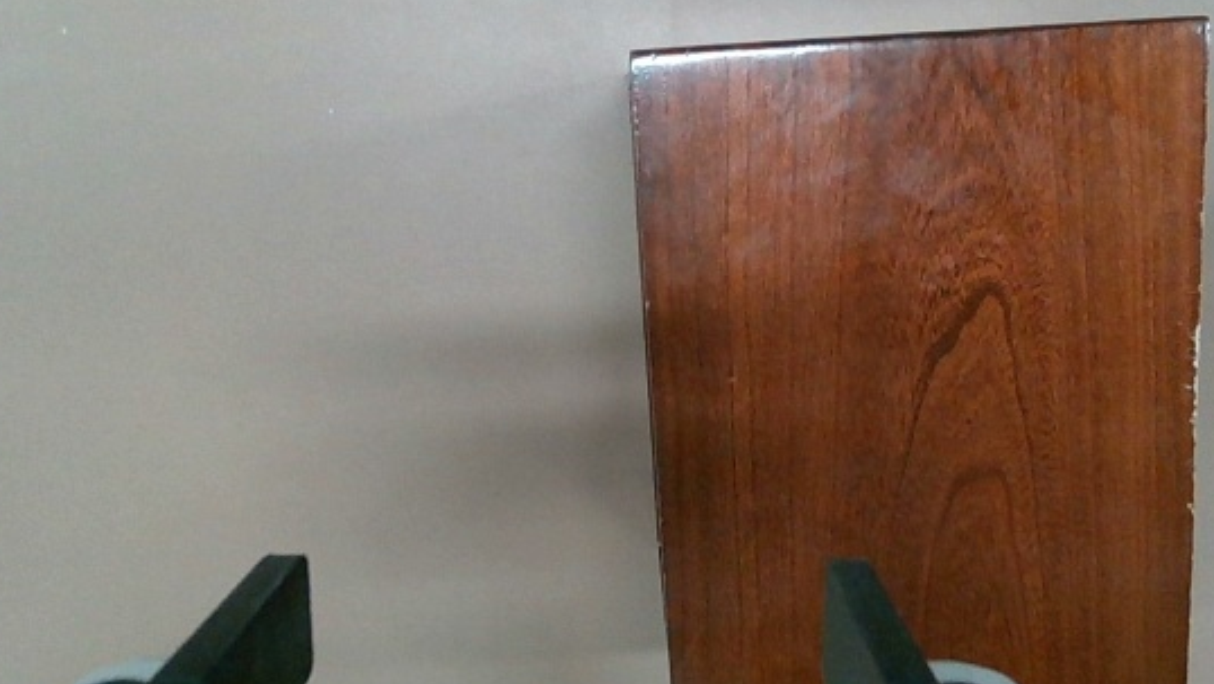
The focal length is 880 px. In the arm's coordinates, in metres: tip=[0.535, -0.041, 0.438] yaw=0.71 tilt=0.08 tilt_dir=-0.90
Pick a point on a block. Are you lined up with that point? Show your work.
Block: at (919, 244)
Going straight down, the gripper lands at: (610, 230)
Error right in the picture ~ 0.144 m
Error up in the picture ~ 0.020 m
Picture right, in the arm's axes = (cos(yaw), sin(yaw)) = (cos(0.71), sin(0.71)) = (0.758, 0.652)
Picture up, in the arm's axes = (-sin(yaw), cos(yaw)) = (-0.652, 0.758)
Move = error right * picture right + error up * picture up = 0.144 * (0.758, 0.652) + 0.020 * (-0.652, 0.758) = (0.096, 0.109) m
Goal = tip + move = (0.535, -0.041) + (0.096, 0.109) = (0.631, 0.068) m
Length of the move = sqrt(0.096**2 + 0.109**2) = 0.145 m
Lined up (within 0.02 m)? 0.145 >= 0.02, so no
